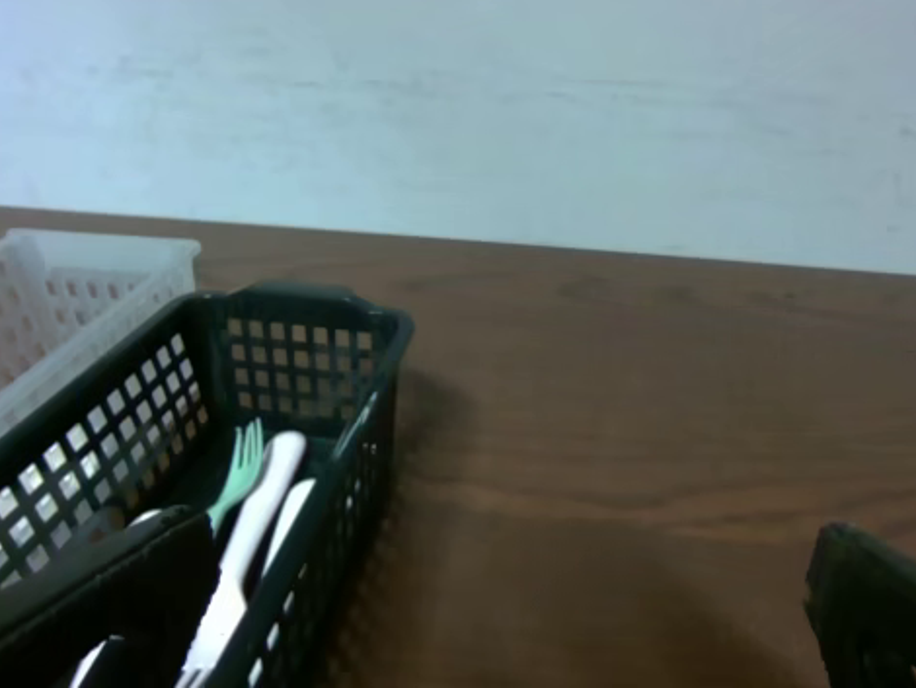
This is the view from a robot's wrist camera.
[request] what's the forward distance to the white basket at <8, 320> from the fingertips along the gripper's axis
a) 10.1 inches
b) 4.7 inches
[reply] a
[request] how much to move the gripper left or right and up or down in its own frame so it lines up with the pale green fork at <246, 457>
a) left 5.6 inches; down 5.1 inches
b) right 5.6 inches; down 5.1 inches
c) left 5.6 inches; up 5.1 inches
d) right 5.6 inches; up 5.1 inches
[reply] a
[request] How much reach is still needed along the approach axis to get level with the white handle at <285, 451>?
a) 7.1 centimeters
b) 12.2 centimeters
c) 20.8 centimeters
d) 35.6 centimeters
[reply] c
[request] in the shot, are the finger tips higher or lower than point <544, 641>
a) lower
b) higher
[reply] b
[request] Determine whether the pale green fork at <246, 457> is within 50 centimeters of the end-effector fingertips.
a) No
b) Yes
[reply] b
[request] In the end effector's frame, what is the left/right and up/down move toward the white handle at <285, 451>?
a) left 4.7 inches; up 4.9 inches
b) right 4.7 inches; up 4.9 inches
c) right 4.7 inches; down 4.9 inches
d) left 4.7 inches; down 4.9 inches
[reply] d
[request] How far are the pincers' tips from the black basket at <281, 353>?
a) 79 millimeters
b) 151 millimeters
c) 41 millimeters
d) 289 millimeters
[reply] d
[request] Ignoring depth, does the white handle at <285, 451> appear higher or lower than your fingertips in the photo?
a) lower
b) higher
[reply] b
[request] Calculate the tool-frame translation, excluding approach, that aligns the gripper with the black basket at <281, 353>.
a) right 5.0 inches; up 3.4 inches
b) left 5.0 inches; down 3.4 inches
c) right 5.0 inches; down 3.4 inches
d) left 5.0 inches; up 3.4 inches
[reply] b
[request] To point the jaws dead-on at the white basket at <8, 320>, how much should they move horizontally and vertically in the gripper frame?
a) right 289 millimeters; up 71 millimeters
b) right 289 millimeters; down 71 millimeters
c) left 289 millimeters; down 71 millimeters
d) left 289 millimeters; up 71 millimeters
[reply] c
